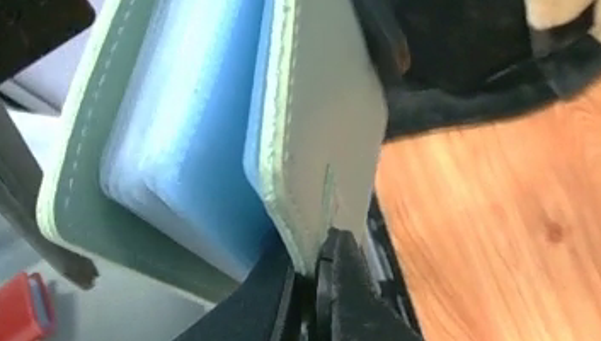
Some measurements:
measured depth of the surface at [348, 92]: 6 inches
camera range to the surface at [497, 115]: 22 inches
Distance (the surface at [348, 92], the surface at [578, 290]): 15 inches
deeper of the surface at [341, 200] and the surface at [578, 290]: the surface at [578, 290]
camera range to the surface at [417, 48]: 23 inches
